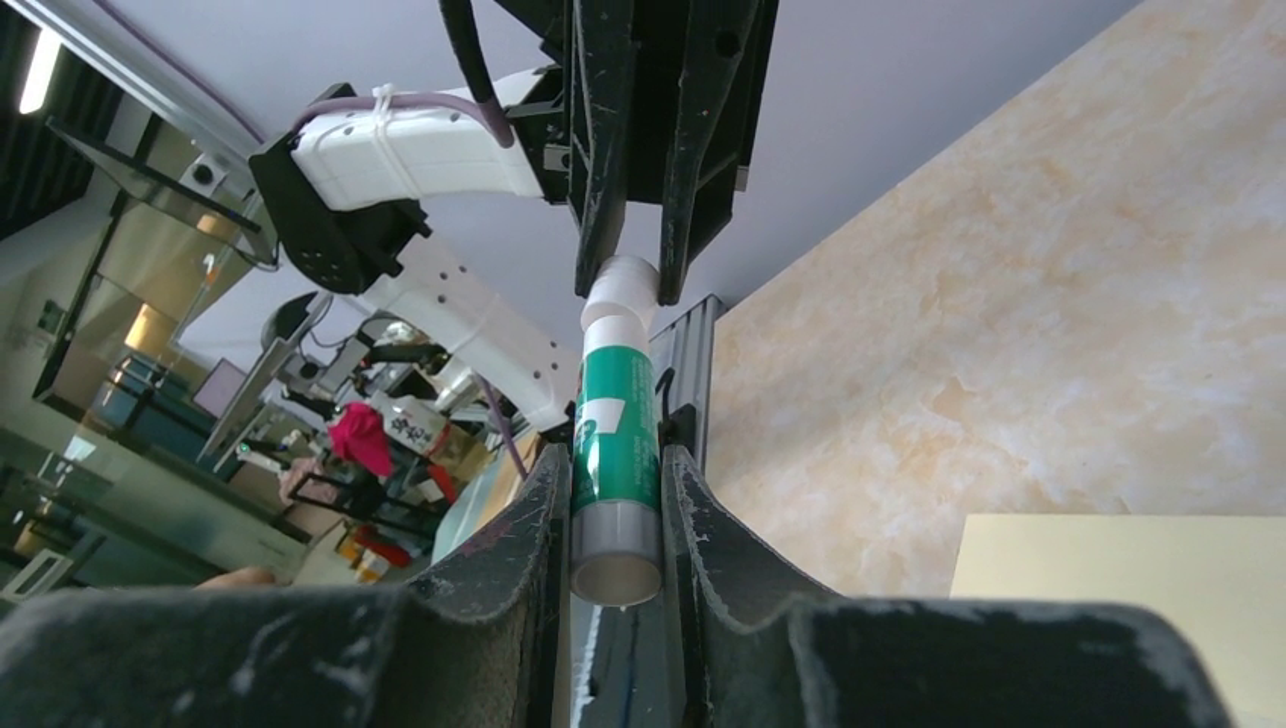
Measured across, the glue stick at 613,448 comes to 0.7 inches.
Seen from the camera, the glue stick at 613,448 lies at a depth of 5.4 inches.
